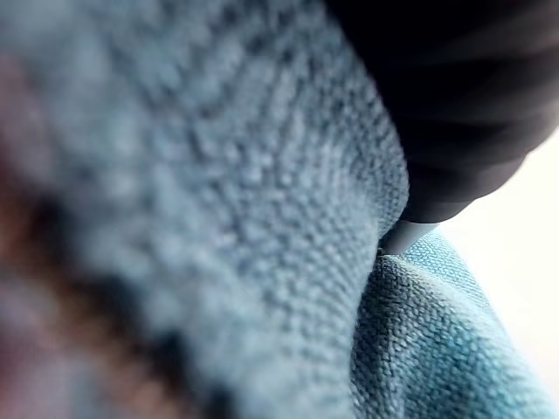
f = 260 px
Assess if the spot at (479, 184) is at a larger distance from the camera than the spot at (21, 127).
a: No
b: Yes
b
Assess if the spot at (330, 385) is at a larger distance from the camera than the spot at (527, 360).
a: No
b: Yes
a
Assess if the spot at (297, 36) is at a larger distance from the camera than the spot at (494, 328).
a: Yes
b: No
b
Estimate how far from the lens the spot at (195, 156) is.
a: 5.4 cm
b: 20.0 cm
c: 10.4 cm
a
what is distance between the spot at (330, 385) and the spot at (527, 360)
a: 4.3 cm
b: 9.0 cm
b
